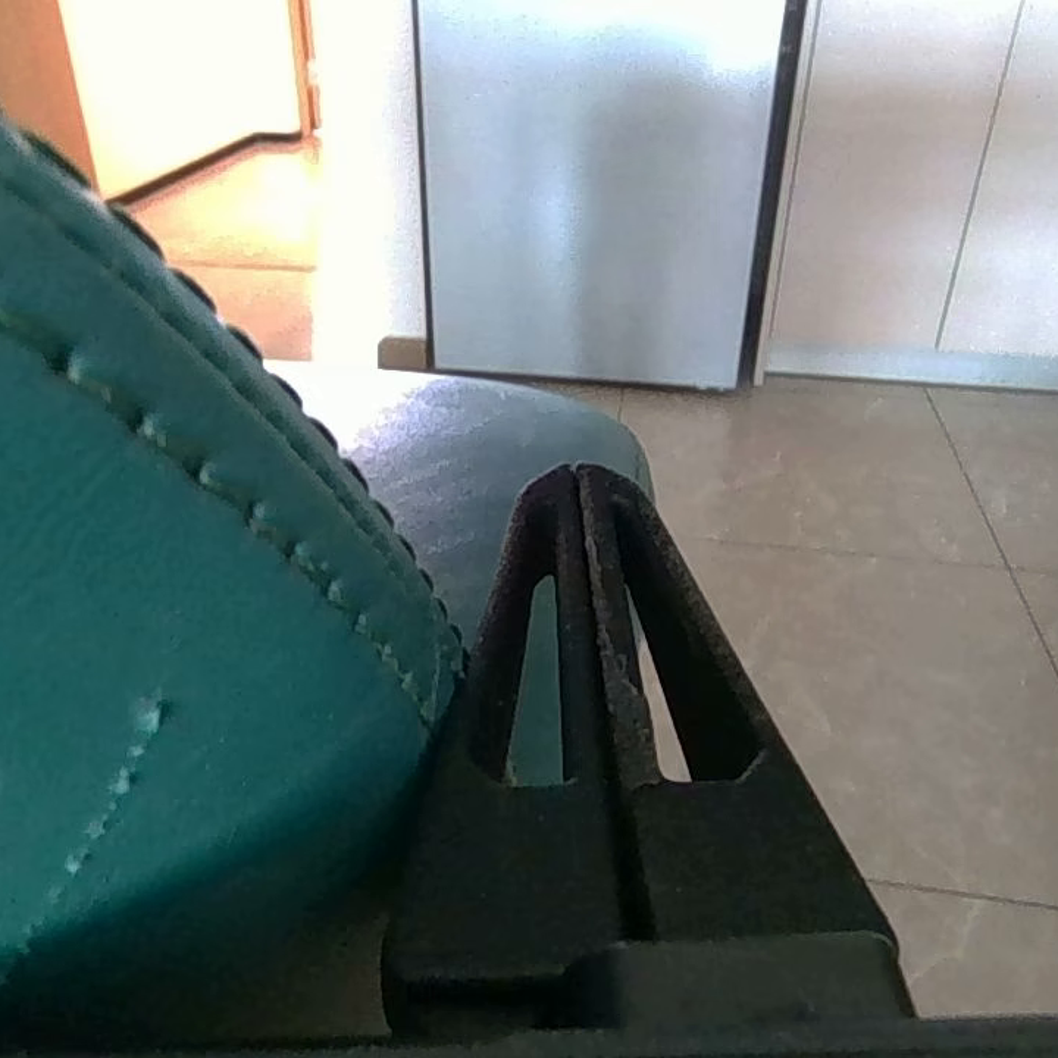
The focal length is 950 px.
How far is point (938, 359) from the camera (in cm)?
184.9
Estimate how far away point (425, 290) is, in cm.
193.9
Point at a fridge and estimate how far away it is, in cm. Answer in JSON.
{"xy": [601, 105], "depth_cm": 165.1}
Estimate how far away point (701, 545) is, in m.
1.46
